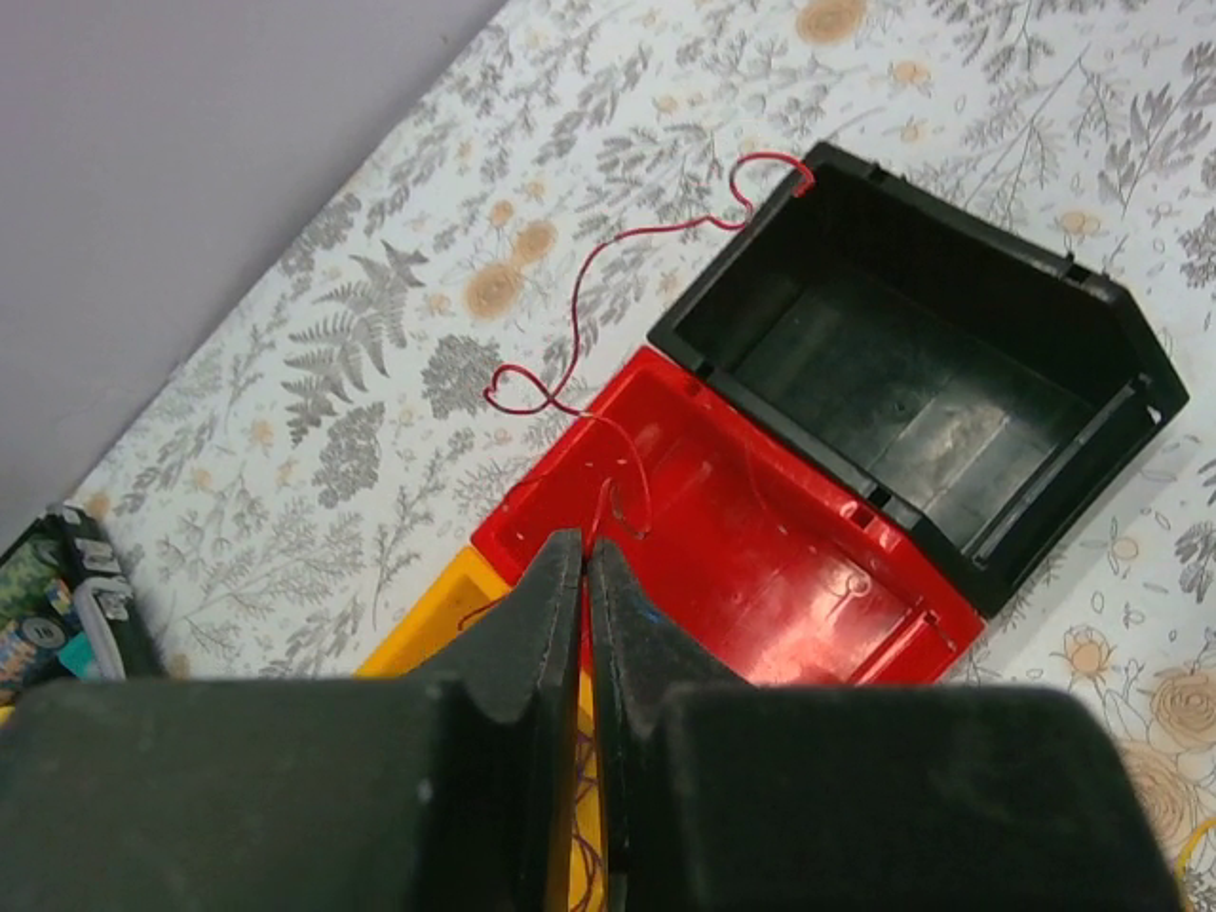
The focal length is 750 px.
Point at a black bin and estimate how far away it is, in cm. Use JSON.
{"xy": [969, 379], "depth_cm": 35.2}
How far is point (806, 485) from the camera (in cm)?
29.0
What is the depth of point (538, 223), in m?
0.48
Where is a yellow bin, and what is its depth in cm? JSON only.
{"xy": [466, 588], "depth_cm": 33.9}
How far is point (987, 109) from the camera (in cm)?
39.0
